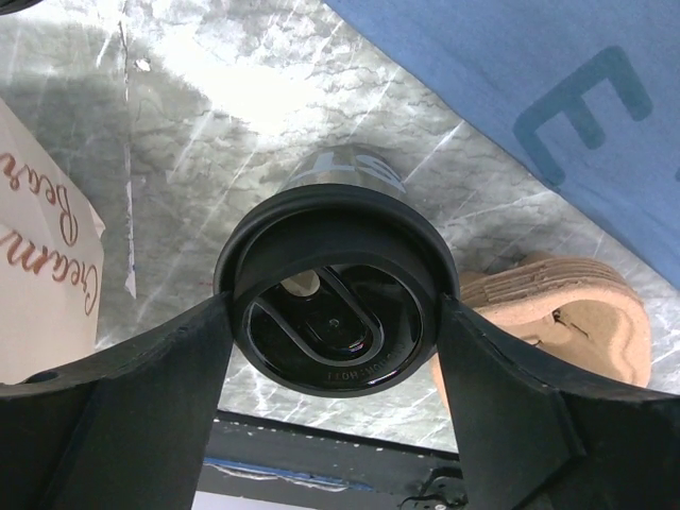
The camera depth at the surface at (320, 188) is 5.1 inches.
The range from the camera to the surface at (66, 460) is 2.5 inches.
From the viewpoint of this photo, the surface at (262, 159) is 8.8 inches away.
Of the surface at (412, 402) and the surface at (233, 201), the one sitting further away is the surface at (412, 402).
The straight-line distance between the surface at (102, 306) and the surface at (262, 159) is 6.4 inches.
In camera coordinates, the surface at (359, 49) has a depth of 7.5 inches.
The distance separating the surface at (233, 201) and the surface at (359, 49) is roughly 4.2 inches.
The real-world distance between the surface at (66, 460) and the surface at (320, 188) is approximately 3.6 inches.
